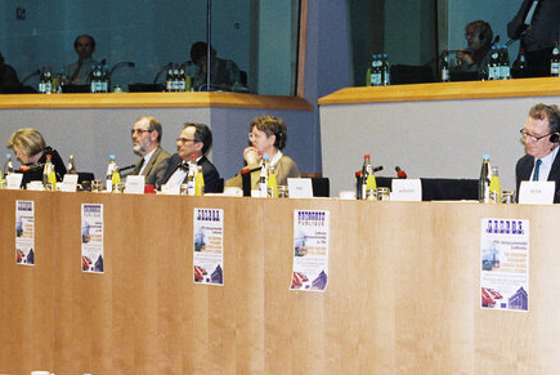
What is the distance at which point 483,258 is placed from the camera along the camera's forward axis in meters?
4.67

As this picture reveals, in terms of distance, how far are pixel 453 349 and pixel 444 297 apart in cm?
22

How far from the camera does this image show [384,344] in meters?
5.00

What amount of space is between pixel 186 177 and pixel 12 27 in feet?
13.0

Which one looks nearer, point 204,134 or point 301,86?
point 204,134

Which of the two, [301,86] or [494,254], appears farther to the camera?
[301,86]

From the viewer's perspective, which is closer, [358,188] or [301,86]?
[358,188]

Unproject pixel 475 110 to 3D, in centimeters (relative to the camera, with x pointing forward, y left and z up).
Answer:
(758, -130, 51)

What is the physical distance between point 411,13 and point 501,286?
161 inches

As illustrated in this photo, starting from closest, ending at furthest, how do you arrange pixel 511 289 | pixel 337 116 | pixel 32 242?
pixel 511 289, pixel 32 242, pixel 337 116

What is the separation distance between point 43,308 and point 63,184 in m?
0.74

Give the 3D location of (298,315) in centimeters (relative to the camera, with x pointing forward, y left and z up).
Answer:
(529, -8, -59)

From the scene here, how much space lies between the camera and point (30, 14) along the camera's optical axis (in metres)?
9.87

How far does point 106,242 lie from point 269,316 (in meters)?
1.18

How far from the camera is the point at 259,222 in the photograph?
5448 mm

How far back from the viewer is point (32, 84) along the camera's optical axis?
9.82m

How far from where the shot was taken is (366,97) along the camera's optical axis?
837 centimetres

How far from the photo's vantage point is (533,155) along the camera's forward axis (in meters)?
5.71

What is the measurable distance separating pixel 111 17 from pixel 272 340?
4857 millimetres

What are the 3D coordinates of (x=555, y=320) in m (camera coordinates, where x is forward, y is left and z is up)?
(4.47, -1.07, -0.52)

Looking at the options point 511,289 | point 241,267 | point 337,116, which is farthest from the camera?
point 337,116

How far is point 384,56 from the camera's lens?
8.53m

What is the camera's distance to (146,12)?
9.43m
